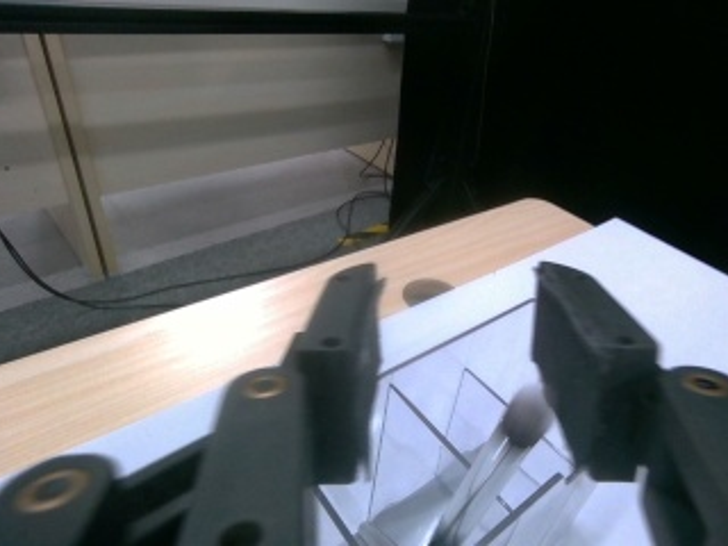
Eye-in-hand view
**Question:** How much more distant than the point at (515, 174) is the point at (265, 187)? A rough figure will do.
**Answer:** roughly 55cm

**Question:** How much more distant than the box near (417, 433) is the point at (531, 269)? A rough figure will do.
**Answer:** roughly 24cm

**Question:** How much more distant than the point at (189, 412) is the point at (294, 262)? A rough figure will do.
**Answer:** roughly 133cm

